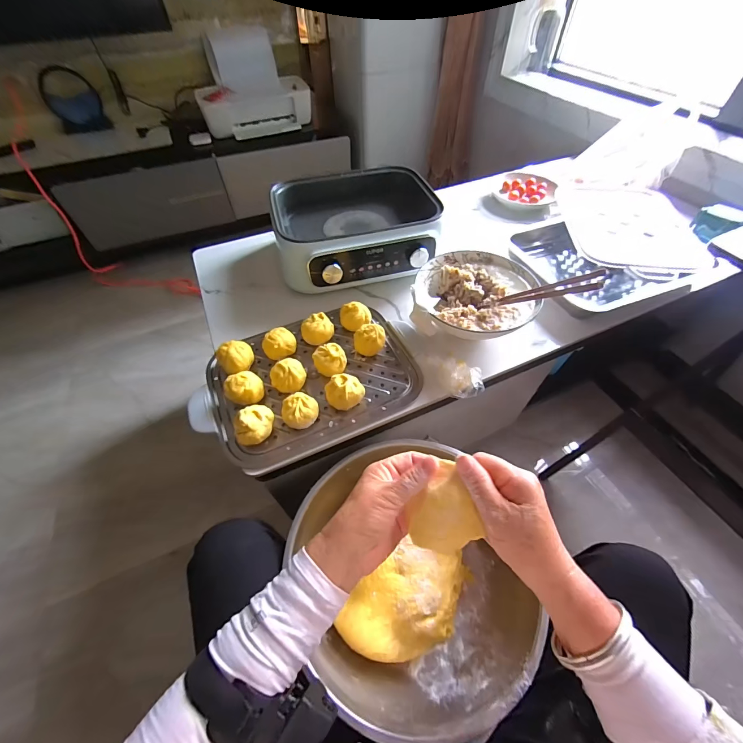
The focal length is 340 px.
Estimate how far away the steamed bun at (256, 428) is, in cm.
46.3
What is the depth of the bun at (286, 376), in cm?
51.6
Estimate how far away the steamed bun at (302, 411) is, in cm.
47.8
